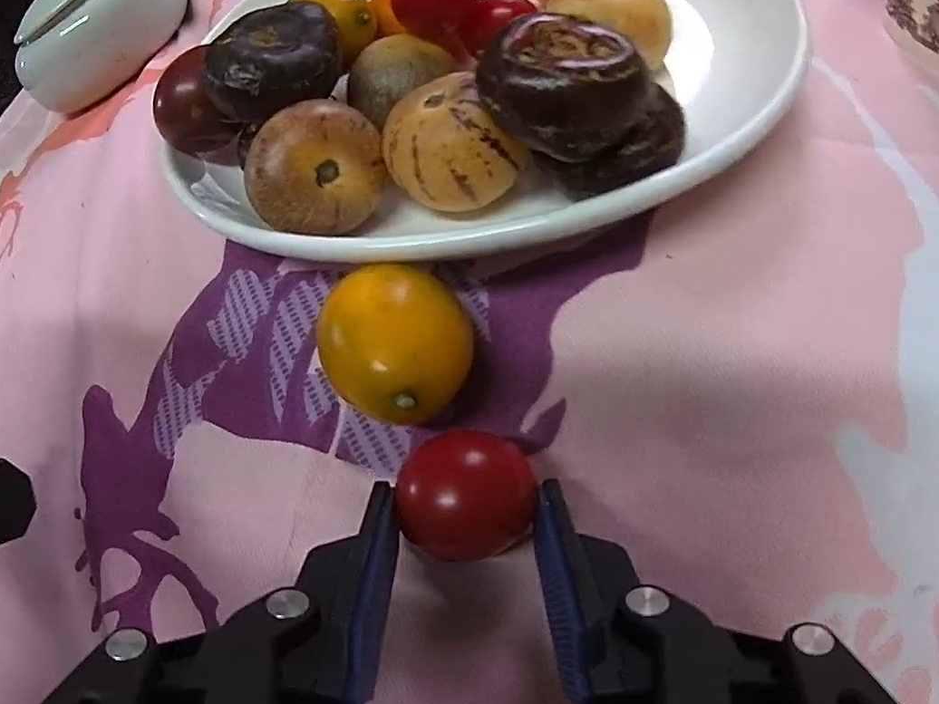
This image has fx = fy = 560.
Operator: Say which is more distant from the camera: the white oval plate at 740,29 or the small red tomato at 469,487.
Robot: white oval plate
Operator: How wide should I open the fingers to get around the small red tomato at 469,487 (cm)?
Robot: 2.9
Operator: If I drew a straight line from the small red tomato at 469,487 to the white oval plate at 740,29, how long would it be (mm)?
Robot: 187
